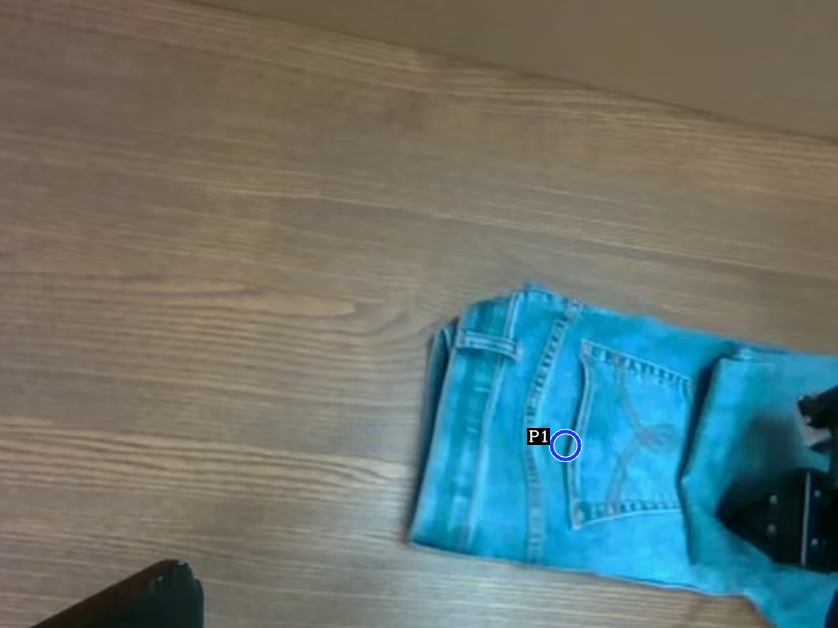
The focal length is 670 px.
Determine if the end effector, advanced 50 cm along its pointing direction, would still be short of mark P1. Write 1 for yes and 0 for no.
0
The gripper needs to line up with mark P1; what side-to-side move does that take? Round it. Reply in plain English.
4 cm to the right, more or less.
